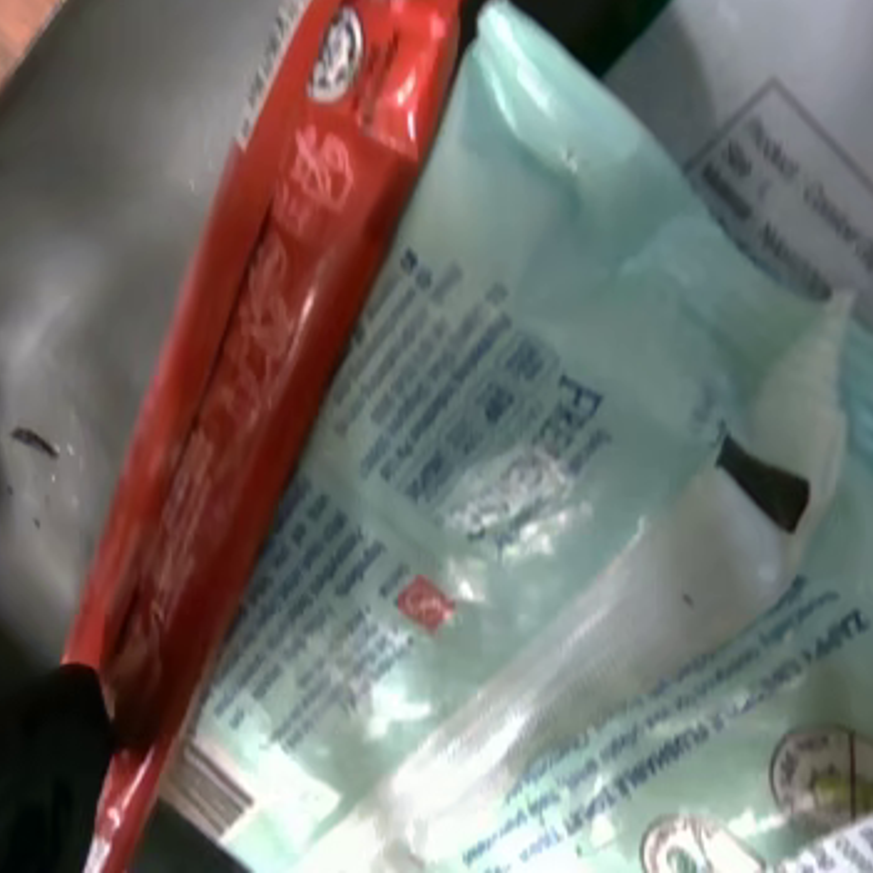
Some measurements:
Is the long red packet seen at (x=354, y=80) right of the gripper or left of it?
Left, no doubt.

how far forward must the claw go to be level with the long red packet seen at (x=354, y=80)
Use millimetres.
Roughly 7 millimetres.

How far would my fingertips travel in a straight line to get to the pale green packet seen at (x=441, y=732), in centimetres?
approx 0.7 centimetres

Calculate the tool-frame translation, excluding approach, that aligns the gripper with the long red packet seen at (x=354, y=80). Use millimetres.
It's 10 millimetres to the left and 68 millimetres up.

